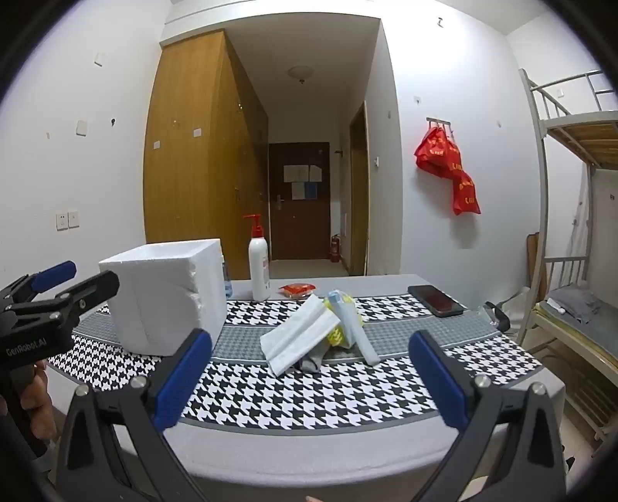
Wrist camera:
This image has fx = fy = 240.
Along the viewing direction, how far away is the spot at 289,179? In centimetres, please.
387.0
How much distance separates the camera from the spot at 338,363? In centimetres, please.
31.6
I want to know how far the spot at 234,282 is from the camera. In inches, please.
26.7
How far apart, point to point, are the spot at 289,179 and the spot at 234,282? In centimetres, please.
352.2
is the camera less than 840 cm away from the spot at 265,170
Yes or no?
Yes.
